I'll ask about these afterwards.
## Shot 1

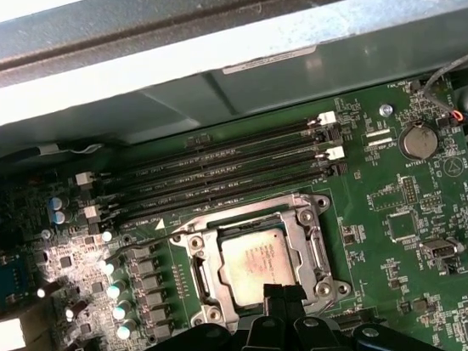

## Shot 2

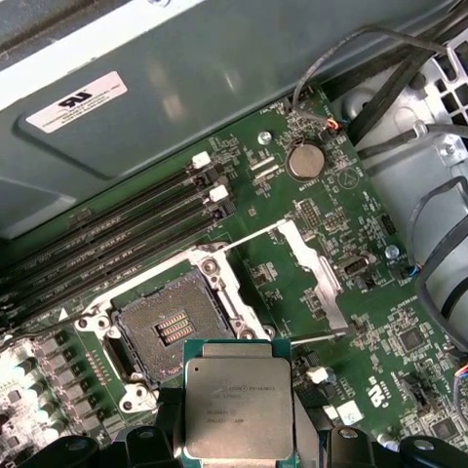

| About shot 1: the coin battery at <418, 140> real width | 2.2 centimeters |
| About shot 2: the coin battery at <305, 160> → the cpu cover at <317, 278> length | 6.9 centimeters |
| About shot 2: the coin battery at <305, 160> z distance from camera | 22.1 centimeters |
